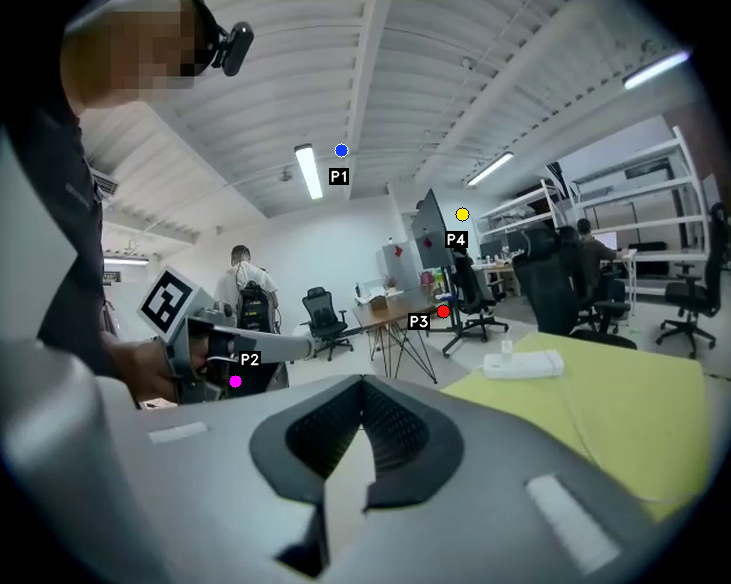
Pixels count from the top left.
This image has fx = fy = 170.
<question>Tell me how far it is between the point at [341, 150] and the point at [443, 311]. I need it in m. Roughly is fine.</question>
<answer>3.2</answer>
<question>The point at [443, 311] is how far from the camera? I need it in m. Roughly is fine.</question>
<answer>3.2</answer>
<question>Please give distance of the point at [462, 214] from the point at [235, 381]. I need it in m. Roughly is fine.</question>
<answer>4.6</answer>
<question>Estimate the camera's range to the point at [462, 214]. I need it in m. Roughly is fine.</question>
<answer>3.5</answer>
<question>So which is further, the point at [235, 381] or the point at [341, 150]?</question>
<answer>point at [341, 150]</answer>
